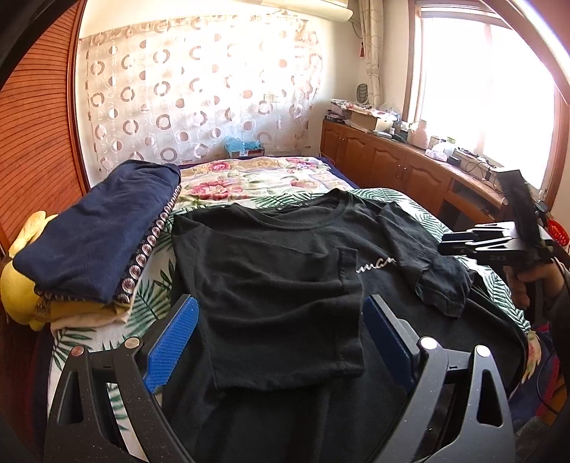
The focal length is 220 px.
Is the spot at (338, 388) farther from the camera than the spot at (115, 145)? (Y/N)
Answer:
N
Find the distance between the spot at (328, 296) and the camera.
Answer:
0.22 metres
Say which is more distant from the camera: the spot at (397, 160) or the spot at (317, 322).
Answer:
The spot at (397, 160)
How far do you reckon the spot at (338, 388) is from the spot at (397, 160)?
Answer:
1.64 metres
